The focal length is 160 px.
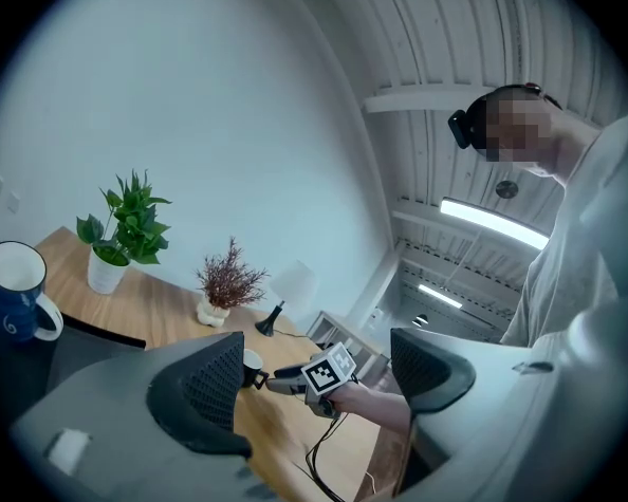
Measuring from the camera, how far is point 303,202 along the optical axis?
131.0 cm

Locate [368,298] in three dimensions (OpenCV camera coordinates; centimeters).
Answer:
(93.5, 82.3, 261.1)

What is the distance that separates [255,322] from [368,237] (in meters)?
1.92

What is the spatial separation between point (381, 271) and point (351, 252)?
3.497 ft

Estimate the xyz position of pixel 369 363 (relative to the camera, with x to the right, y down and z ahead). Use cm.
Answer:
(65.0, 132.7, 160.8)

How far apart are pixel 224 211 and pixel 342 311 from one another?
2201 mm

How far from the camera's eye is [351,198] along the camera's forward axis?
1.69m

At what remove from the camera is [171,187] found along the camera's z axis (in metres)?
0.69

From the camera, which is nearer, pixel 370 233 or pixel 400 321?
pixel 370 233

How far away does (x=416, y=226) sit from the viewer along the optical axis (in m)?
2.37

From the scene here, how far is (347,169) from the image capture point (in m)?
1.50

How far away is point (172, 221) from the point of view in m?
0.75

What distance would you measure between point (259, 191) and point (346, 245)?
120.6cm

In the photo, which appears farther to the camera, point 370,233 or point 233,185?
point 370,233

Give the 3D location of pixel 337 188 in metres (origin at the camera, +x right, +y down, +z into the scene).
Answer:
(0.235, -0.619, 1.506)

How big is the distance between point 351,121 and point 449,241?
7.315ft

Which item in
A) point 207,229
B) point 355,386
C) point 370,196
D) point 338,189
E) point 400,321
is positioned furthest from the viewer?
point 400,321

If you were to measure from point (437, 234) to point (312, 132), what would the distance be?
7.612ft

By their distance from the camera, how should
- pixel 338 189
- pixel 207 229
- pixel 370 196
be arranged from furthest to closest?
pixel 370 196
pixel 338 189
pixel 207 229

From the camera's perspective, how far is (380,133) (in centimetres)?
145.8

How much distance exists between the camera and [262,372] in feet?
1.13

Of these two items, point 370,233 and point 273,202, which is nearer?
point 273,202

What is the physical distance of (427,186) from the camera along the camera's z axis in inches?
67.15
